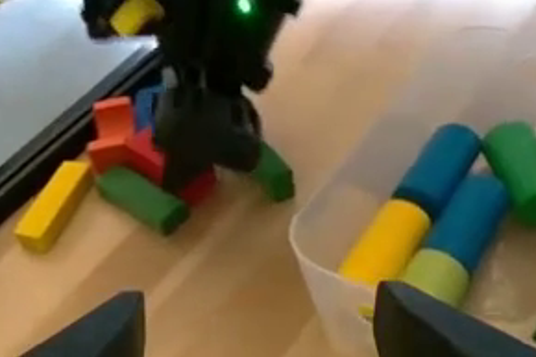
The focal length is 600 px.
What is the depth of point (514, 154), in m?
0.335
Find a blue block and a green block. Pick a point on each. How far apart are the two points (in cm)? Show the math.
Blue block: pixel (433, 176), depth ≈ 33.8 cm
Green block: pixel (130, 191), depth ≈ 41.3 cm
Offset in the image plane ≈ 17.9 cm
Depth offset = 41.3 − 33.8 = 7.5 cm
Distance = √(offset in the image plane² + depth offset²) = √(17.9² + 7.5²) = 19.4 cm
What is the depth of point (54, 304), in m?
0.385
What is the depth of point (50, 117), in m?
2.197
